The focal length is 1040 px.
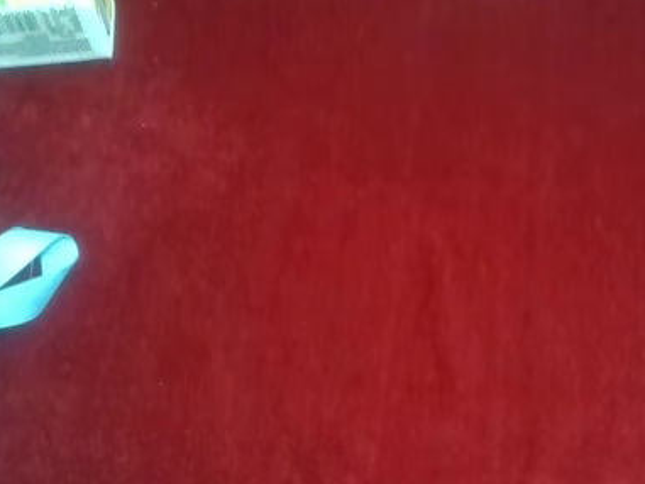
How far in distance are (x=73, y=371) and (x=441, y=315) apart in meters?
0.149

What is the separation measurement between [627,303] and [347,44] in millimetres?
194

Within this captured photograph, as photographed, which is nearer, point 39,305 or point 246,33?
point 39,305

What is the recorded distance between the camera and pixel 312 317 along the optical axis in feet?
1.396

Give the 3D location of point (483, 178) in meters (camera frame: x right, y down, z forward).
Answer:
(0.072, -0.028, 0.463)

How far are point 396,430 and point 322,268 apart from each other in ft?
0.272

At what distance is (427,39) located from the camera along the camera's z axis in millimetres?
518

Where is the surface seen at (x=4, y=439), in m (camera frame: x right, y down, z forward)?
(-0.121, 0.076, 0.403)

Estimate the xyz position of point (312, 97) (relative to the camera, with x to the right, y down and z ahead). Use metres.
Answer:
(-0.005, -0.068, 0.500)

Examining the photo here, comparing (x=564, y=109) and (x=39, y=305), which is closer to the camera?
(x=39, y=305)

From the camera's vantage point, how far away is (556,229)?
443mm

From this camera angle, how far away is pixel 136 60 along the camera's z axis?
0.523 meters

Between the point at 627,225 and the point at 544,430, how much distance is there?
0.106 meters

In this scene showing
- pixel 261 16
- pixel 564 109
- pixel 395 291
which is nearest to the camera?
pixel 395 291

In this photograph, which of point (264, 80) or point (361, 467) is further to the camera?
point (264, 80)

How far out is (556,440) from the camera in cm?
38.4

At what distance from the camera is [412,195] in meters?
0.460

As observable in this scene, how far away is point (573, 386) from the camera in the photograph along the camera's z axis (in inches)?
15.63

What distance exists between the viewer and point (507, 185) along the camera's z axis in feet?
1.507

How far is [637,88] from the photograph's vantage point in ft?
1.602

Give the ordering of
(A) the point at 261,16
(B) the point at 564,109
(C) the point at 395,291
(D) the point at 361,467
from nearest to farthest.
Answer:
(D) the point at 361,467 < (C) the point at 395,291 < (B) the point at 564,109 < (A) the point at 261,16

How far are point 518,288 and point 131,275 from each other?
16.3 centimetres

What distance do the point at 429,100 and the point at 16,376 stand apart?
0.222 meters
